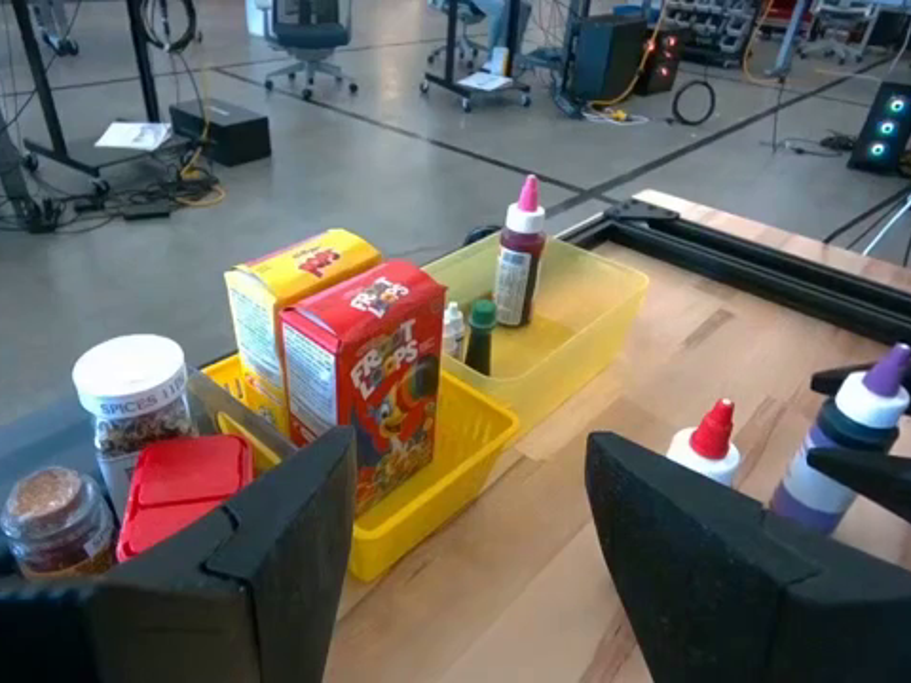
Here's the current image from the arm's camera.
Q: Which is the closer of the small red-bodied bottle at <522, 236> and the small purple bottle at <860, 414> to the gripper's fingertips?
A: small purple bottle
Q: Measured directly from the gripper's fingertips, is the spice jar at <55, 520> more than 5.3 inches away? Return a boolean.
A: true
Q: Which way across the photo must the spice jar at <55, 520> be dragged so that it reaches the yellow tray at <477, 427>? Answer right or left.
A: right
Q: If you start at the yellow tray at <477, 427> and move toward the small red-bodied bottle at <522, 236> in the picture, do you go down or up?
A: up
